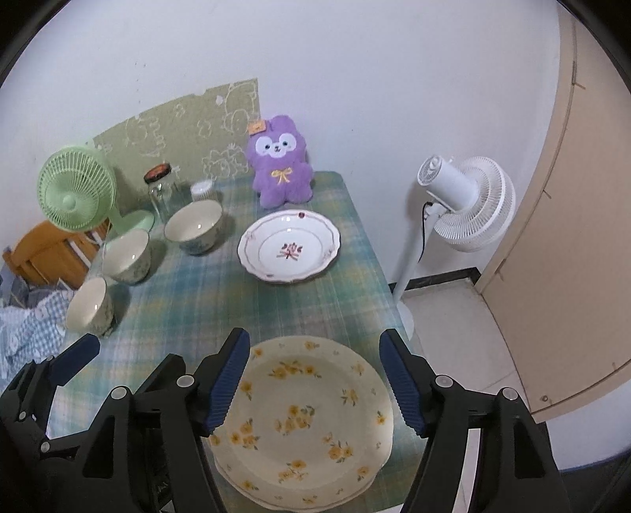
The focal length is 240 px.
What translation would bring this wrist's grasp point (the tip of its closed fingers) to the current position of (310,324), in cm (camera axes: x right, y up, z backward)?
(-0.7, -4.1, -21.4)

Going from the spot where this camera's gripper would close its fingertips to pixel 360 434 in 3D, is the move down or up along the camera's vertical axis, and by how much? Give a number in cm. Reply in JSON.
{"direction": "down", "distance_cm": 14.0}

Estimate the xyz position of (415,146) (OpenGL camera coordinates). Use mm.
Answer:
(302, 365, -608)

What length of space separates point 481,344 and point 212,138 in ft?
4.585

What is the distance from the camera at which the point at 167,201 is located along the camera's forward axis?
46.5 centimetres

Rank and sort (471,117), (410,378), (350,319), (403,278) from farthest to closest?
1. (403,278)
2. (471,117)
3. (350,319)
4. (410,378)

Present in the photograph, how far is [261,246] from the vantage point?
0.441 meters

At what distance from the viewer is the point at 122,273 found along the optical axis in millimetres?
341

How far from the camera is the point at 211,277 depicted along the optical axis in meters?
0.410

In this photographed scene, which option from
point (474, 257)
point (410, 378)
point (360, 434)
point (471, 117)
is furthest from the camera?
point (474, 257)

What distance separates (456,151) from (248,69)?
25.97 inches

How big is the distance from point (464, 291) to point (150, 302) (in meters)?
1.415

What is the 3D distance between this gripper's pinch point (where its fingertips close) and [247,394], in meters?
0.184

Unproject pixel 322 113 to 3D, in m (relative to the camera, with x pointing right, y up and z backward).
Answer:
(0.021, 0.388, -0.514)

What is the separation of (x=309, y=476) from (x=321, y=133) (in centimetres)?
68.2

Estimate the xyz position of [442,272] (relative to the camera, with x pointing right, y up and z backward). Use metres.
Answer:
(0.683, -0.015, -1.164)

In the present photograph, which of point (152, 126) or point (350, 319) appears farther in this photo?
point (152, 126)

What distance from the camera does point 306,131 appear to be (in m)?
0.546

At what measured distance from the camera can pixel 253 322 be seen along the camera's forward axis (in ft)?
1.146

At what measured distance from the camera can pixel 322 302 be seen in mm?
367

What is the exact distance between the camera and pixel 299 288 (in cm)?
38.6

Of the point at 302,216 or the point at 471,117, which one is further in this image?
the point at 471,117

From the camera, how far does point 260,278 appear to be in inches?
14.21

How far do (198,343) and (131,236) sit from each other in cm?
29.4

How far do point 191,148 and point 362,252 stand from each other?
0.503 meters

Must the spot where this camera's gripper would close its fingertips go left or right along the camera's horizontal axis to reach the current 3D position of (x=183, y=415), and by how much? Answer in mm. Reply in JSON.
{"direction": "left", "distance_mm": 41}
